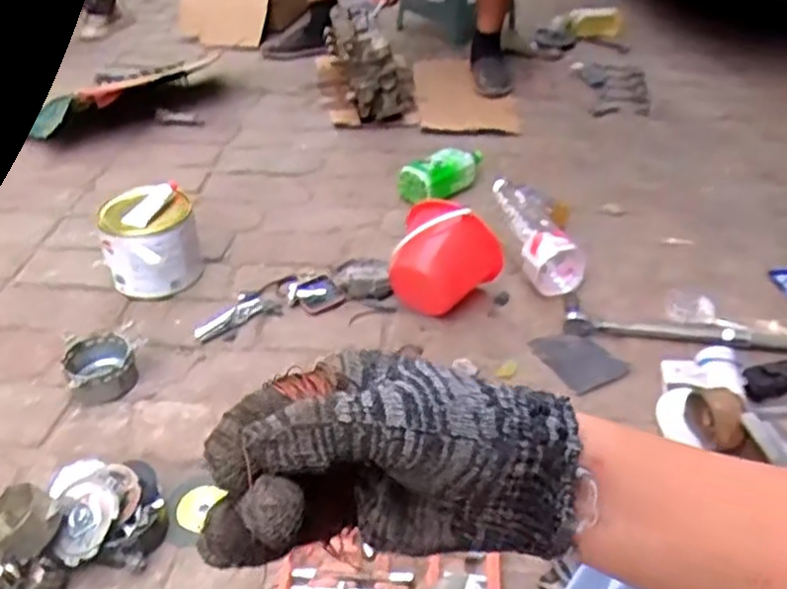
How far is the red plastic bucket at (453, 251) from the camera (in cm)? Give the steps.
Opposite edges: (439, 199), (439, 316)
Physical size ≈ 19.8 cm
Size in the image = 316 - 199 = 117 px
Focal length ≈ 750 px
Distance from the camera = focal length × physical size / size in the image = 750 × 19.8 / 117 = 126.9 cm
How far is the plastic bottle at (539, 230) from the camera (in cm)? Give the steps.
Opposite edges: (501, 177), (570, 293)
Physical size ≈ 25.9 cm
Size in the image = √((570 - 501)² + (293 - 177)²) = 135 px
Distance from the camera = focal length × physical size / size in the image = 750 × 25.9 / 135 = 143.9 cm
